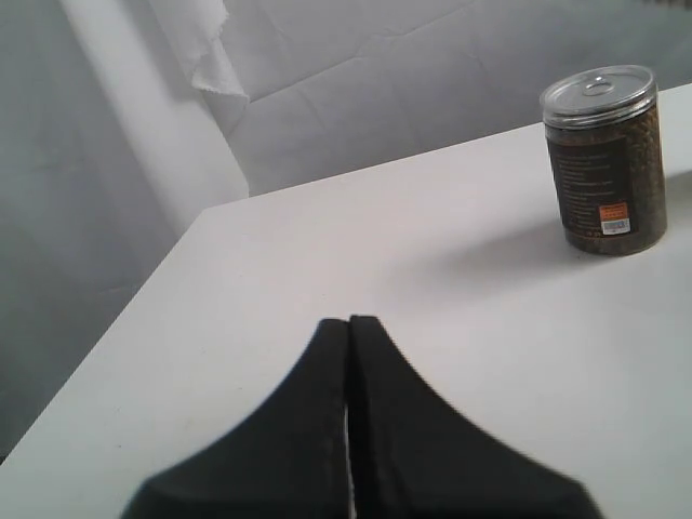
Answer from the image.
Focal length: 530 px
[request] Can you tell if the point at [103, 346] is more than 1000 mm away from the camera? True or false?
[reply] False
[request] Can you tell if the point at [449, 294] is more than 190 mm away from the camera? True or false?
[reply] True
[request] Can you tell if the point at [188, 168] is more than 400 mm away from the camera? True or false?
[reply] True
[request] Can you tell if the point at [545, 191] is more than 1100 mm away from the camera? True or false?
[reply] False
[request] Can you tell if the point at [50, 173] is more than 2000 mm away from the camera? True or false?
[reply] False
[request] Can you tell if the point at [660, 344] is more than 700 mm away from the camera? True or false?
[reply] False
